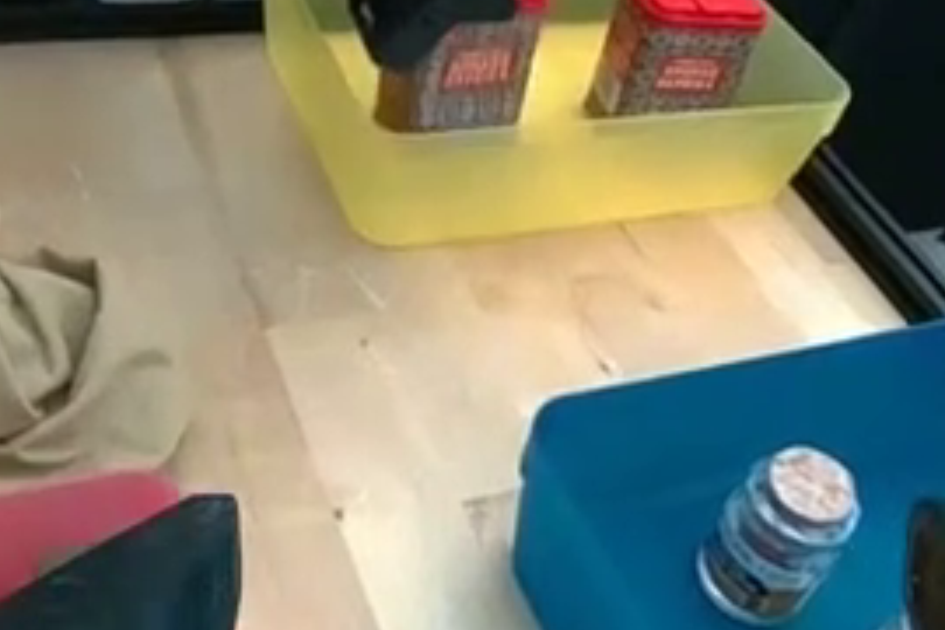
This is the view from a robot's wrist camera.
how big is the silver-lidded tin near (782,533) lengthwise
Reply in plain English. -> I'd put the silver-lidded tin near (782,533) at 6.5 centimetres.
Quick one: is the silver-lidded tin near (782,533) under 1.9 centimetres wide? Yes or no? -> no
